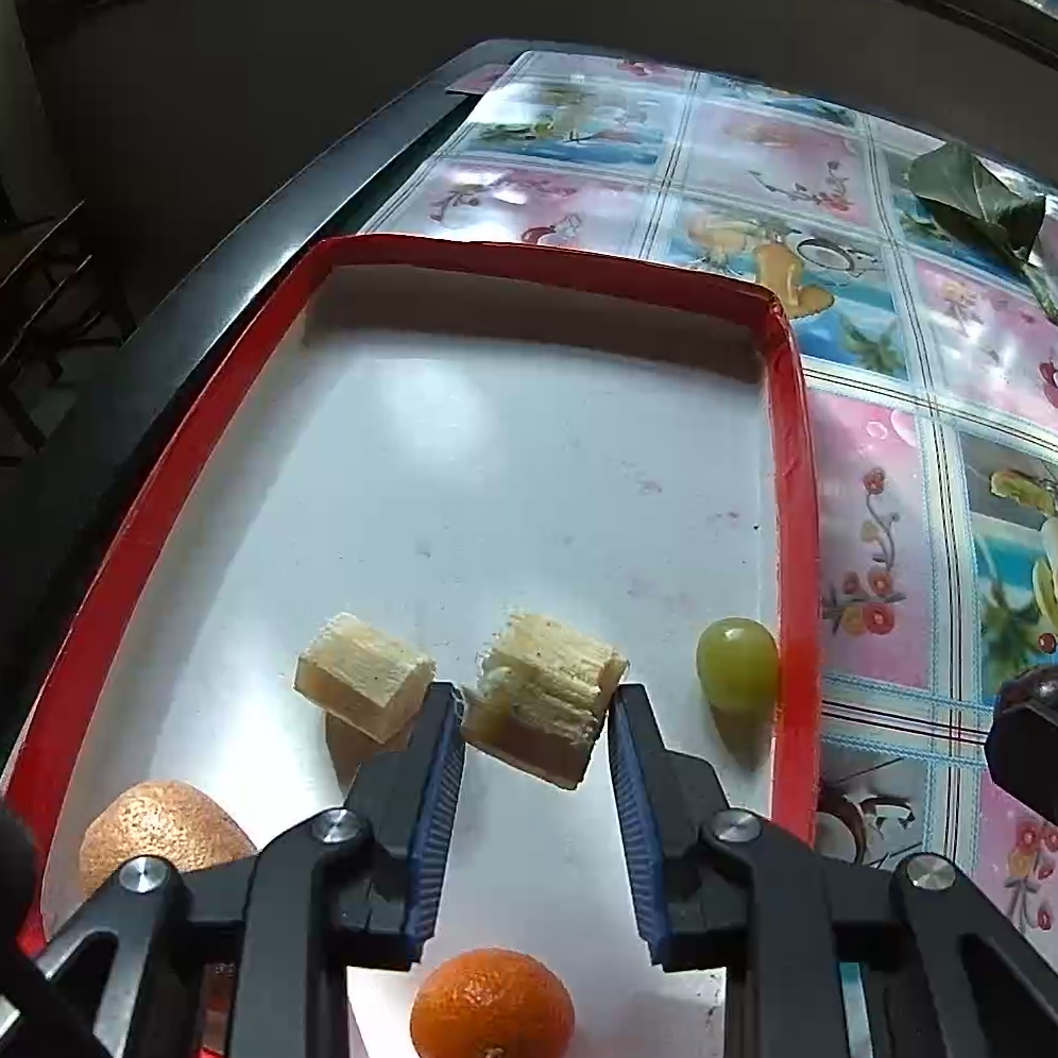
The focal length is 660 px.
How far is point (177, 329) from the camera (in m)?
0.27
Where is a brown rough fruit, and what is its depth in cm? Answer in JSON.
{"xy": [161, 836], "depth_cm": 11.9}
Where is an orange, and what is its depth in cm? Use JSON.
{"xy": [493, 1035], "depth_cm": 10.4}
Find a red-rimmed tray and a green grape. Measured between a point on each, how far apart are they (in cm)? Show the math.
Red-rimmed tray: pixel (799, 560), depth ≈ 18.1 cm
Green grape: pixel (737, 663), depth ≈ 16.8 cm
Offset across the image ≈ 3.5 cm
Depth offset = 18.1 - 16.8 = 1.3 cm
Total distance = √(offset across the image² + depth offset²) = √(3.5² + 1.3²) = 3.7 cm
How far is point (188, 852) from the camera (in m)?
0.12
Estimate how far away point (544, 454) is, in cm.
23.0
